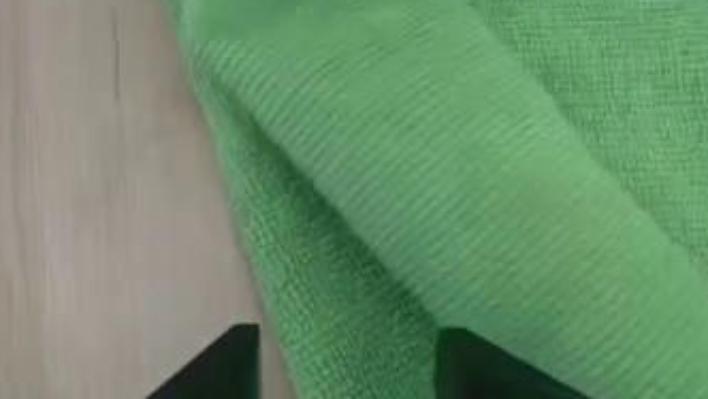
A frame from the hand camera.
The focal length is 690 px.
### How far from the camera would you say point (60, 267) is?
14.5cm

### How far from the camera would you say point (617, 327) is?
12.6cm

### How far from the camera would you say point (210, 372) is?
8.6cm

### How far from the camera would you say point (596, 7) is?
17.3cm

### How far from the camera would you say point (335, 355) is?
13.6cm

### How far from the camera would you say point (623, 62) is?
17.0cm

### How far is point (233, 1) from me, looking through this camera?
14.2cm

